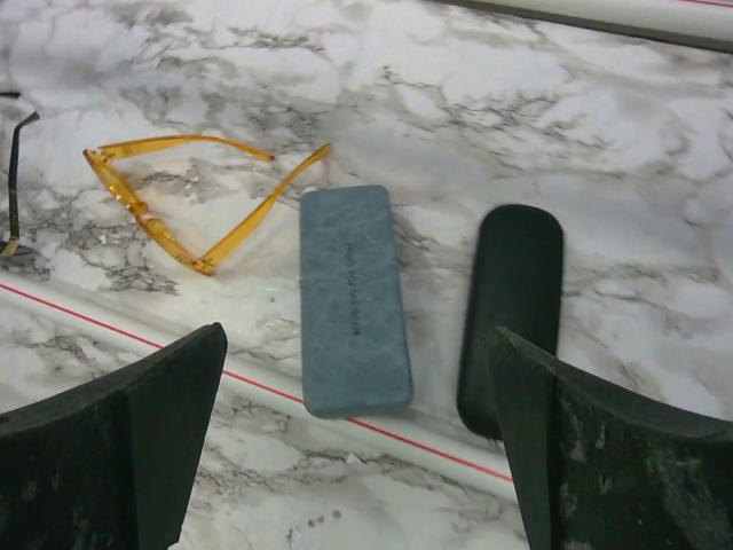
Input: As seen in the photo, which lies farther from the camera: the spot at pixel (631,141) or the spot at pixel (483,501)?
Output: My answer is the spot at pixel (631,141).
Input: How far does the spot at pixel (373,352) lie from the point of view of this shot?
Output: 0.276 m, roughly.
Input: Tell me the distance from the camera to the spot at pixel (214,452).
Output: 0.327 m.
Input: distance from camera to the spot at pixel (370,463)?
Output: Its depth is about 0.311 m.
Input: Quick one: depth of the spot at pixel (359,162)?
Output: 0.374 m from the camera.
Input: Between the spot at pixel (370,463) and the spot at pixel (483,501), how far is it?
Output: Straight line: 0.079 m.
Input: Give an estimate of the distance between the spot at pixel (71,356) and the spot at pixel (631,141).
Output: About 0.480 m.
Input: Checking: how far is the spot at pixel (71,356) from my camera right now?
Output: Estimated at 0.362 m.
